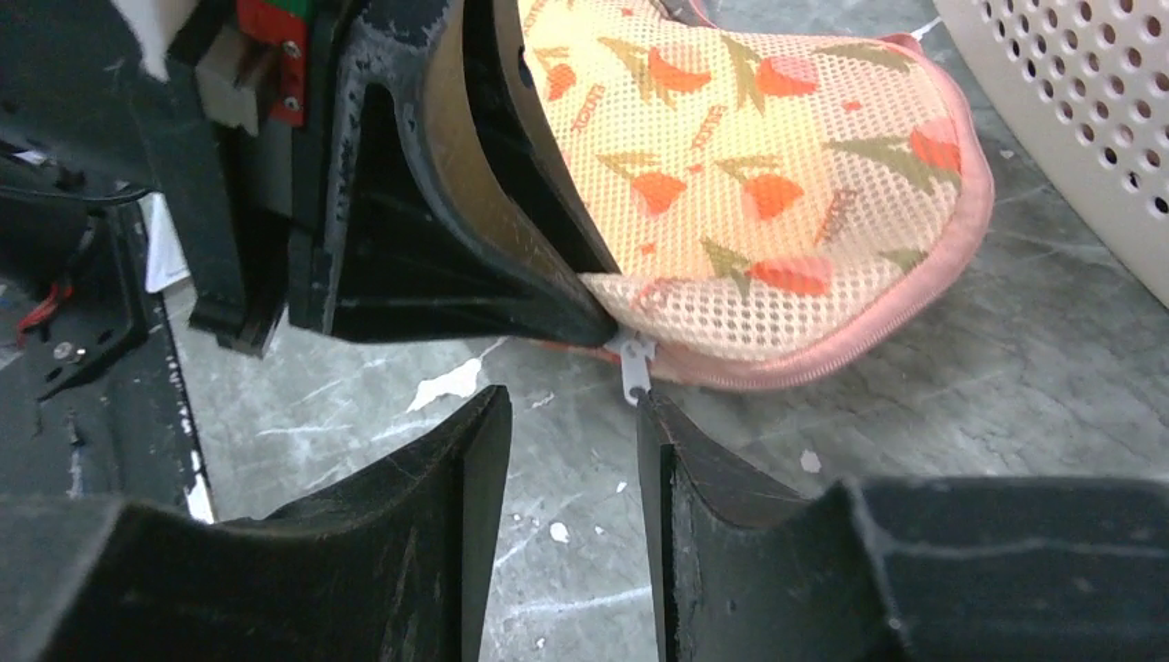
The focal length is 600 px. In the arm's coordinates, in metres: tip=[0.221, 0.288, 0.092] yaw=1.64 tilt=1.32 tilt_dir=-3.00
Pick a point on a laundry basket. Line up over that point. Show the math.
Laundry basket: pixel (1064, 55)
Going straight down, the gripper lands at: (644, 473)
Offset right in the picture ≈ 0.149 m
Offset up in the picture ≈ 0.105 m
Picture right, in the arm's axes = (cos(yaw), sin(yaw)) = (cos(1.64), sin(1.64)) = (-0.069, 0.998)
Picture up, in the arm's axes = (-sin(yaw), cos(yaw)) = (-0.998, -0.069)
Move = offset right × picture right + offset up × picture up = 0.149 × (-0.069, 0.998) + 0.105 × (-0.998, -0.069) = (-0.115, 0.141) m
Goal = tip + move = (0.221, 0.288) + (-0.115, 0.141) = (0.106, 0.429) m
Length of the move = √((-0.115)² + 0.141²) = 0.182 m
Already lined up (within 0.02 m)? 0.182 ≥ 0.02, so no
